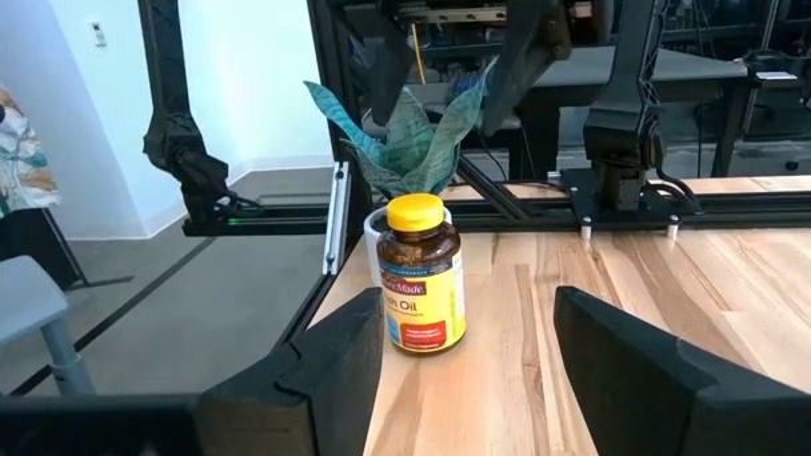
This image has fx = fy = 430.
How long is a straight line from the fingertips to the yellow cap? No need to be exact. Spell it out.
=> Nine inches.
